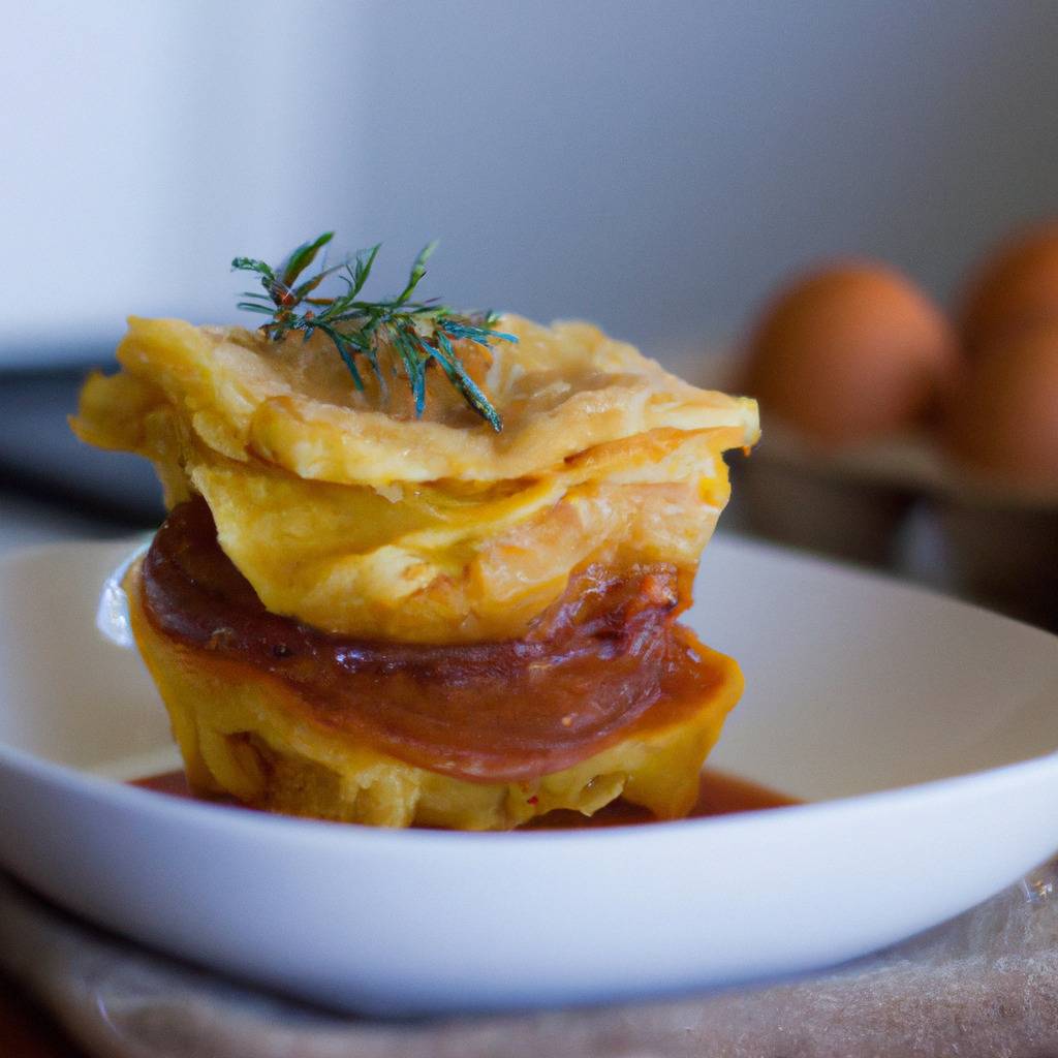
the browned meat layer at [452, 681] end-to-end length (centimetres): 6.4
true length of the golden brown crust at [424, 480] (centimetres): 7.2
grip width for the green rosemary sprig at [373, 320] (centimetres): 1.8
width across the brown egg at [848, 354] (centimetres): 4.3
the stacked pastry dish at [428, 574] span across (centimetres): 7.8
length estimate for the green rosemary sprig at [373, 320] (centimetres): 3.5
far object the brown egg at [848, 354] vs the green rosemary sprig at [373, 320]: brown egg
